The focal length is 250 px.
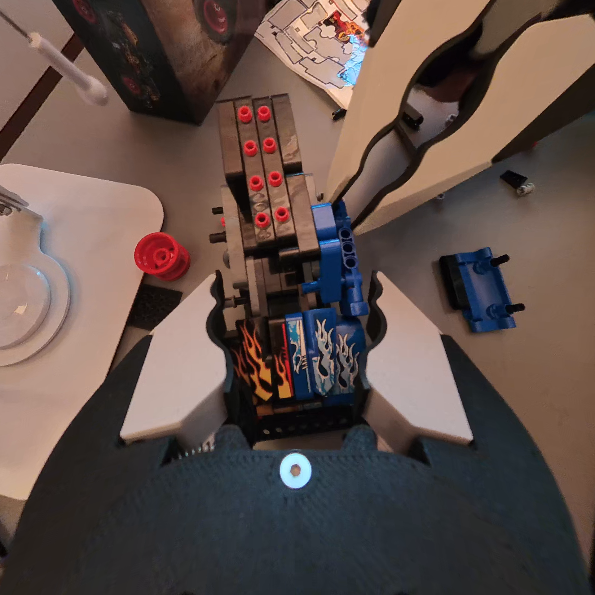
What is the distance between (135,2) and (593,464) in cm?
38.4

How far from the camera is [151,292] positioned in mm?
186

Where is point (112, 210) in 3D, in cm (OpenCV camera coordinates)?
(-14.8, -6.9, 20.0)

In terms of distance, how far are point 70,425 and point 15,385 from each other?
7.15 inches

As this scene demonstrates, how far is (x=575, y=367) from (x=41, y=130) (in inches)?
18.11

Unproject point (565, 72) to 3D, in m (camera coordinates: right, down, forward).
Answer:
(0.090, -0.076, 0.084)

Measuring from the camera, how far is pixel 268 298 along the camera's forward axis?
0.120 metres

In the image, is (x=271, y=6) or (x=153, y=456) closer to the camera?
(x=153, y=456)

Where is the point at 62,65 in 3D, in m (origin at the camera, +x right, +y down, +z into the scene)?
(-0.086, -0.085, 0.091)

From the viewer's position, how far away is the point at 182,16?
0.165 m

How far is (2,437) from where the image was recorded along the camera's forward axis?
0.544 ft

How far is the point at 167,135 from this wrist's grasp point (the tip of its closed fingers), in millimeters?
182

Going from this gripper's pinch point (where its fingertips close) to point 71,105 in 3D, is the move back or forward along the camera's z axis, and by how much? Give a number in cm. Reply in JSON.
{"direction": "forward", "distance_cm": 7.6}

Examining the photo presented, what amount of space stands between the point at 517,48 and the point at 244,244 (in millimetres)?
119

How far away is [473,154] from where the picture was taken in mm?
100

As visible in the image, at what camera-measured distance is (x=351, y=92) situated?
212 mm

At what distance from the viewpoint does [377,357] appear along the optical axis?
7.9 centimetres

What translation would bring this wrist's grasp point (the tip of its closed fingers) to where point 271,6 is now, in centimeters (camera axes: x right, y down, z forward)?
(-2.6, -27.0, 9.4)

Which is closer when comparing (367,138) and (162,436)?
(162,436)

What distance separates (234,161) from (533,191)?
0.230 m

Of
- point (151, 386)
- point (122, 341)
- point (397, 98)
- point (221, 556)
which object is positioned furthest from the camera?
point (122, 341)

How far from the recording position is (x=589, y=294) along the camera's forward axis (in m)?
0.176

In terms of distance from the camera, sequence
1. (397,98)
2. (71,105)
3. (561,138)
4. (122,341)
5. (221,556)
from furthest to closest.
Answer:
(71,105), (561,138), (122,341), (397,98), (221,556)

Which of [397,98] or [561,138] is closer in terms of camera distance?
[397,98]

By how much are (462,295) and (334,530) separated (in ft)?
0.560

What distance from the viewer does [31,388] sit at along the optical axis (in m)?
0.172

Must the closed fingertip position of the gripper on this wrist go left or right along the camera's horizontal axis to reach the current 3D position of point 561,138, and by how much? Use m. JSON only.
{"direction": "right", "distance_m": 0.214}
